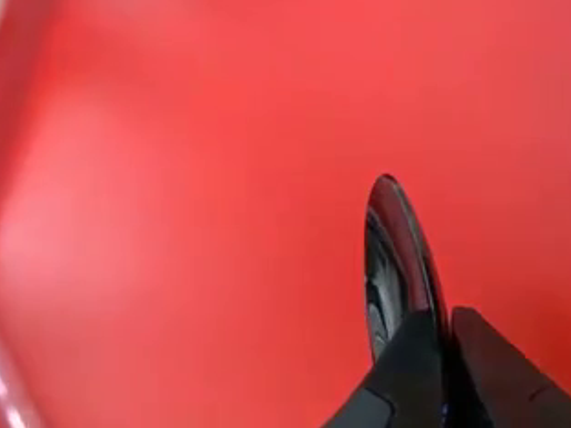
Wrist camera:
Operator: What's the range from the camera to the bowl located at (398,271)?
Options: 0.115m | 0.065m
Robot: 0.115m
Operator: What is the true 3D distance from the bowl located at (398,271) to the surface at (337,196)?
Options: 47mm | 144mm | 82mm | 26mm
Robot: 82mm
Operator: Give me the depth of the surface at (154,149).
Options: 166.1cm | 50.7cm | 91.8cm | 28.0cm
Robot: 28.0cm
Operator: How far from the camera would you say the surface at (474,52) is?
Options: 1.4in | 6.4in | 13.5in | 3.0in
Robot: 6.4in
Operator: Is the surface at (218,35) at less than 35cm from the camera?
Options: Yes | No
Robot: Yes
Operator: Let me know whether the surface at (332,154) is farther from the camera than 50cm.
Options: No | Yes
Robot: No
